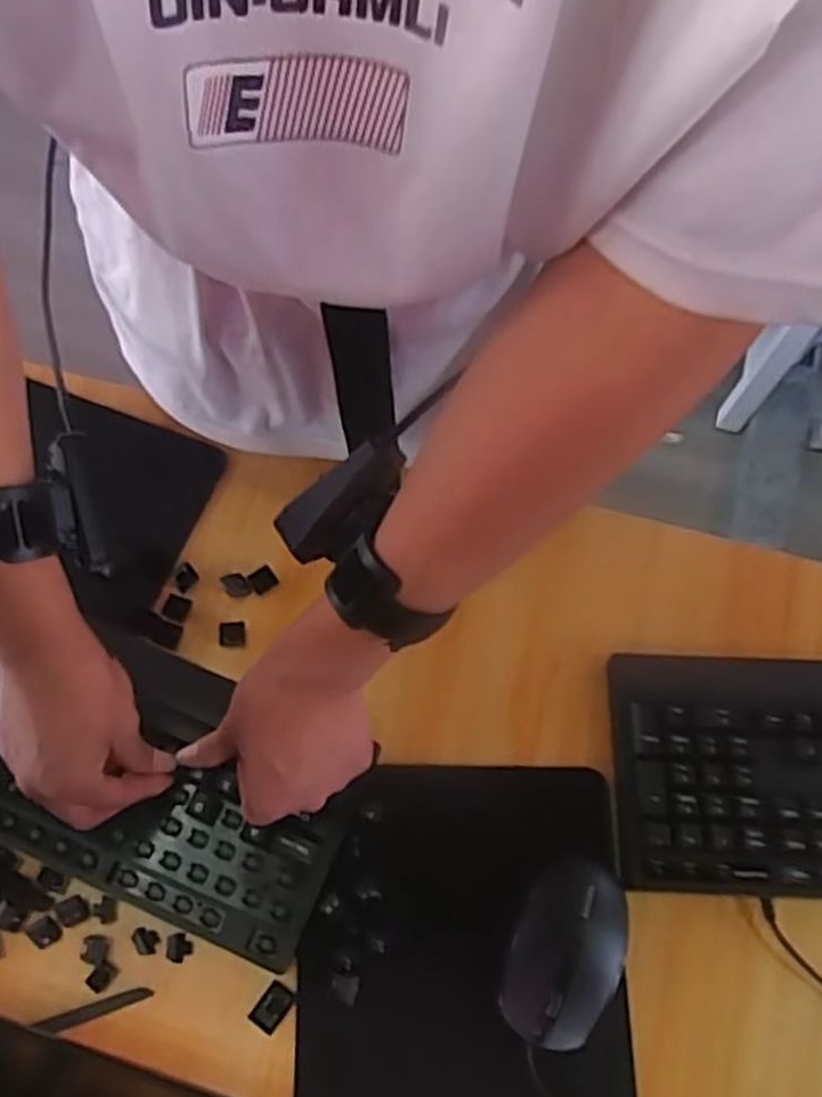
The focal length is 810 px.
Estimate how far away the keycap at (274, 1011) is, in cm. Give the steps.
Edges: (288, 985), (256, 1028)
Physical size ≈ 3.2 cm
Size in pixels = √((288 - 256)² + (1028 - 985)²) = 54 px
Depth = focal length · physical size / size in pixels = 810 · 3.2 / 54 = 48.0 cm
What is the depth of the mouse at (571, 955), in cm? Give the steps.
Edges: (584, 860), (546, 1051)
Physical size ≈ 11.7 cm
Size in pixels = √((584 - 546)² + (1051 - 860)²) = 195 px
Depth = focal length · physical size / size in pixels = 810 · 11.7 / 195 = 48.6 cm
